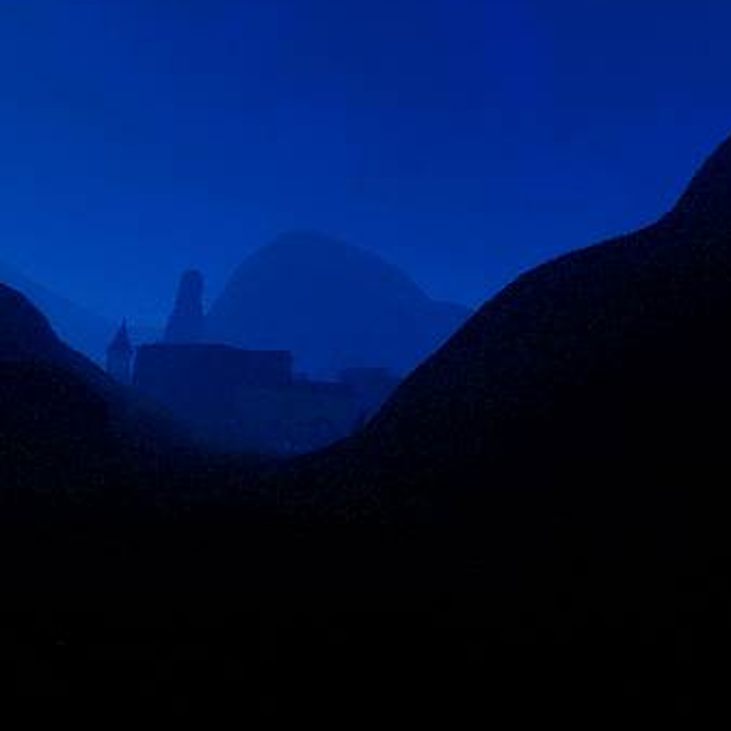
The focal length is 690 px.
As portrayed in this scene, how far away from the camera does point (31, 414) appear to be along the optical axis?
1037 inches

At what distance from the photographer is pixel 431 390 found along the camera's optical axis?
27957 mm

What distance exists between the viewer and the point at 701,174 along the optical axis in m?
34.5

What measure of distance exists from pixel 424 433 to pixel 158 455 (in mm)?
12998

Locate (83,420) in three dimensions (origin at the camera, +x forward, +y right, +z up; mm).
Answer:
(28936, -10669, -2217)

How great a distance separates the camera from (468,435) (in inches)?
813

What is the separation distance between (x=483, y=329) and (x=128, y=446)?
15908 millimetres

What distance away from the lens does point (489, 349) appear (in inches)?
1084

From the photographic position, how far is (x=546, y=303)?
27445 millimetres

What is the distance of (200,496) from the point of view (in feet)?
58.1

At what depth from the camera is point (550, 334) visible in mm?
24333

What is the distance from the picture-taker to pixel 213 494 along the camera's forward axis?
60.9ft

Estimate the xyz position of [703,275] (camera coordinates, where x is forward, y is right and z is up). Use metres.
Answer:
(19.72, 10.16, 2.76)

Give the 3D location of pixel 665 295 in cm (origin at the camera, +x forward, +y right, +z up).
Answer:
(1996, 903, 217)
